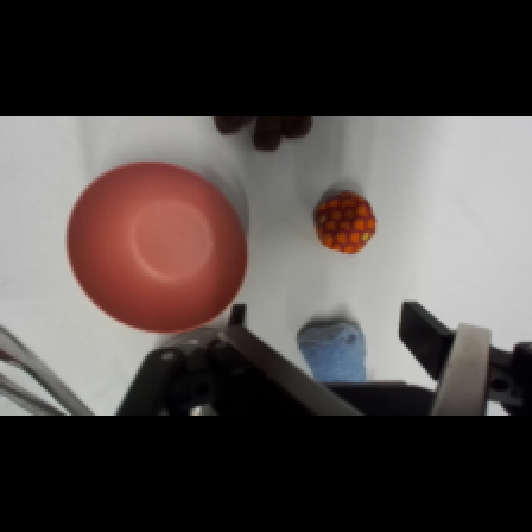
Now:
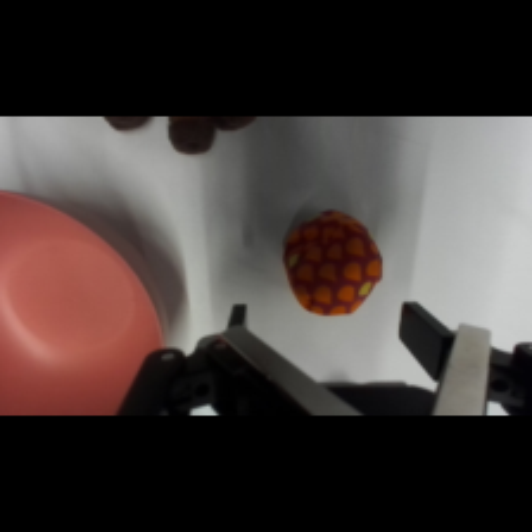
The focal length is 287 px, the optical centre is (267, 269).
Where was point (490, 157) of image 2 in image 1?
[444, 166]
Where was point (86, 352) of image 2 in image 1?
[178, 278]
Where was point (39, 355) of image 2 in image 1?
[148, 277]
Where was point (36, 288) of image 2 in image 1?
[154, 231]
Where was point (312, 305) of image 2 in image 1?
[334, 244]
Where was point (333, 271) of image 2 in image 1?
[349, 224]
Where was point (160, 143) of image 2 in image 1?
[246, 143]
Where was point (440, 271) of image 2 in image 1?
[411, 237]
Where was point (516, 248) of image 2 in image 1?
[459, 224]
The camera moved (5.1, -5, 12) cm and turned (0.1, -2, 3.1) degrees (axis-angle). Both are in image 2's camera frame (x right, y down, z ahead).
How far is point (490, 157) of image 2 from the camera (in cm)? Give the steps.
Same point in image 1: (444, 166)
Lens distortion: small
Without the rotation = (444, 166) rotated by (-0.1, 2, -3.1) degrees = (452, 154)
Disparity in x = 452 − 490 = -38 px
Pixels from centre = 452 − 267 = 185 px
Depth = (focal length × move right − pixels from centre × move ahead) / disparity = (287 × 5.1 − 185 × 12) / (-38) = (1463.7 − 2220) / (-38) = -756.3 / (-38) = 19.9 cm
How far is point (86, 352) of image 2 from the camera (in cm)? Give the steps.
Same point in image 1: (178, 278)
Lens distortion: small
Without the rotation = (178, 278) rotated by (-0.1, 2, -3.1) degrees = (189, 283)
Disparity in x = 189 − 86 = 103 px
Pixels from centre = 189 − 267 = -78 px
Depth = (focal length × move right − pixels from centre × move ahead) / disparity = (287 × 5.1 − (-78) × 12) / 103 = (1463.7 − (-936)) / 103 = 2399.7 / 103 = 23.3 cm
